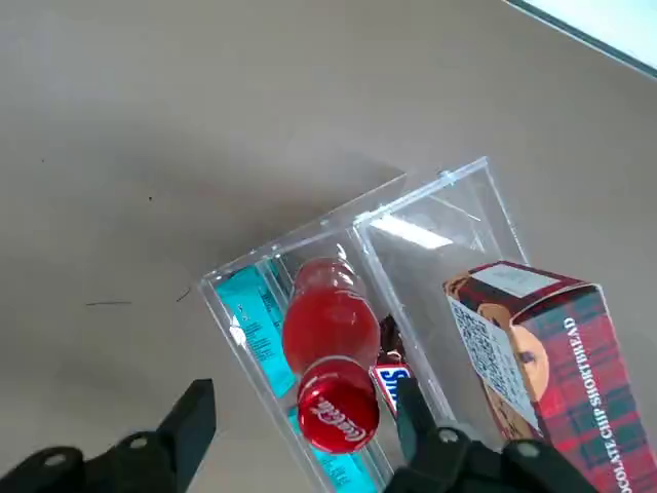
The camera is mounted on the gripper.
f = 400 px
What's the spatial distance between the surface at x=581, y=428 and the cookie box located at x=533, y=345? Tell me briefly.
About 4.3 cm, straight-line.
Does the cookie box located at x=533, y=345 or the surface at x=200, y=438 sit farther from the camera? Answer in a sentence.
It would be the cookie box located at x=533, y=345.
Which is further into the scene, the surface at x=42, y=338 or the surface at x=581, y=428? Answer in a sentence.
It's the surface at x=42, y=338.
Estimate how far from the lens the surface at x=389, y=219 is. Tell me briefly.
Depth: 38.4 cm.
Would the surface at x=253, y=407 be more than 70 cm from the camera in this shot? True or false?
False
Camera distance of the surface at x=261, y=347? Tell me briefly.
Maybe 36.0 cm.
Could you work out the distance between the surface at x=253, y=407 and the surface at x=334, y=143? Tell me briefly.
Straight line: 27.6 cm.
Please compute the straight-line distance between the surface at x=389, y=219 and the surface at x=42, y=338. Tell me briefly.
Somewhere around 36.0 cm.
